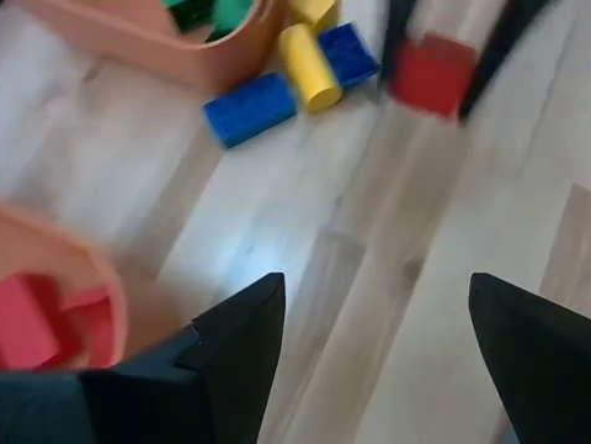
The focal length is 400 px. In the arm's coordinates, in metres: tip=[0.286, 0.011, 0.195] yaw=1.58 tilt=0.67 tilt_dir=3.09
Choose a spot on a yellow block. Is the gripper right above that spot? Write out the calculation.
Yellow block: at (310, 65)
Going straight down, the gripper lands at: (343, 334)
Error right in the picture: about -0.026 m
Error up in the picture: about 0.191 m
Picture right, in the arm's axes = (cos(yaw), sin(yaw)) = (cos(1.58), sin(1.58)) = (-0.009, 1.000)
Picture up, in the arm's axes = (-sin(yaw), cos(yaw)) = (-1.000, -0.009)
Move = error right * picture right + error up * picture up = -0.026 * (-0.009, 1.000) + 0.191 * (-1.000, -0.009) = (-0.191, -0.028) m
Goal = tip + move = (0.286, 0.011) + (-0.191, -0.028) = (0.095, -0.017) m
Distance to move = sqrt((-0.191)^2 + (-0.028)^2) = 0.193 m
Lined up (within 0.02 m)? 0.193 >= 0.02, so no
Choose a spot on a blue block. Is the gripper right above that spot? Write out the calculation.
Blue block: at (251, 110)
Going straight down, the gripper lands at: (343, 334)
Error right in the picture: about -0.071 m
Error up in the picture: about 0.160 m
Picture right, in the arm's axes = (cos(yaw), sin(yaw)) = (cos(1.58), sin(1.58)) = (-0.009, 1.000)
Picture up, in the arm's axes = (-sin(yaw), cos(yaw)) = (-1.000, -0.009)
Move = error right * picture right + error up * picture up = -0.071 * (-0.009, 1.000) + 0.160 * (-1.000, -0.009) = (-0.159, -0.072) m
Goal = tip + move = (0.286, 0.011) + (-0.159, -0.072) = (0.127, -0.061) m
Distance to move = sqrt((-0.159)^2 + (-0.072)^2) = 0.175 m
Lined up (within 0.02 m)? 0.175 >= 0.02, so no
